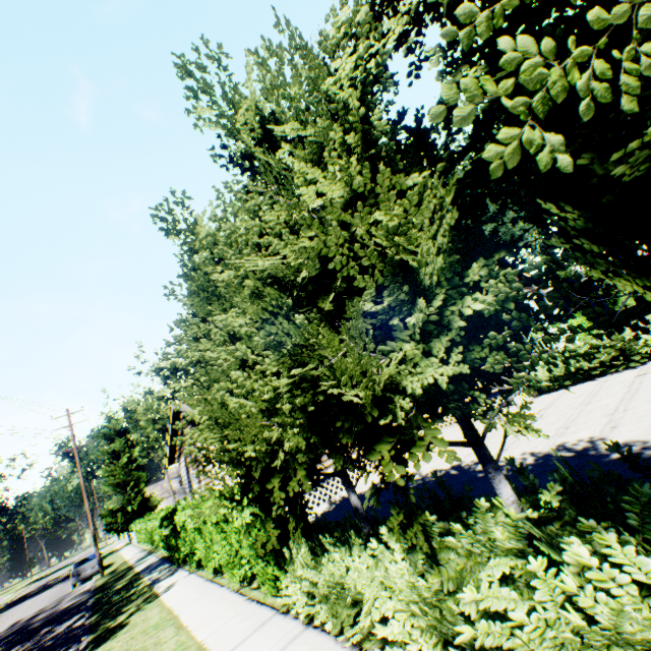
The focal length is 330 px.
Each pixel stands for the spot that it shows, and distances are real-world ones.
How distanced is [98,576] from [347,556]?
28.3 m

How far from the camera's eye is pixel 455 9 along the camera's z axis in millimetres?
2234

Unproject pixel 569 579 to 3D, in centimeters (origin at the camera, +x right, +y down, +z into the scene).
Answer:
(170, 177, 228)

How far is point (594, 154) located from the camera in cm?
160

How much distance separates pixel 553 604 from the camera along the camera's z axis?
2533 mm

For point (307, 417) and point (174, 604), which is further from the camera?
point (174, 604)

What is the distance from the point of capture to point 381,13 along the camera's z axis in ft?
9.62

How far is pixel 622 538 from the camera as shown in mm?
2195

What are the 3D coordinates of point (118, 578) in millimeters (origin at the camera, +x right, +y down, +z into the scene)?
(-11437, 13966, 17984)

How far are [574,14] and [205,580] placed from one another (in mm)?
13572

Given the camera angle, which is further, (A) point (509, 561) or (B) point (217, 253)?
(A) point (509, 561)

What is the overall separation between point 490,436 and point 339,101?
462 inches

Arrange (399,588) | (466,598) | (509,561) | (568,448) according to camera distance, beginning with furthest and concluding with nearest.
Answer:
(568,448), (399,588), (509,561), (466,598)

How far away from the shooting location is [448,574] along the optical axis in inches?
126

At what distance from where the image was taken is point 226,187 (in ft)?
9.04

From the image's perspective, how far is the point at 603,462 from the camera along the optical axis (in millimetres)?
6016

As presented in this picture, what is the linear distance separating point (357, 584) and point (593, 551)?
312 centimetres

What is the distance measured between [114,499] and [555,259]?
52776 mm

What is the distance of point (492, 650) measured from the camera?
8.18 feet

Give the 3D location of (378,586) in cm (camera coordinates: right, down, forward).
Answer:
(66, 323, 402)

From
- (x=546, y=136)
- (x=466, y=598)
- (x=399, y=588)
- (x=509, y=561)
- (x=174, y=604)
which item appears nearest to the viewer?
(x=546, y=136)

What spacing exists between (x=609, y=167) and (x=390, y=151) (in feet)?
5.57

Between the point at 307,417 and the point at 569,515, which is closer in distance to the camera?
the point at 569,515
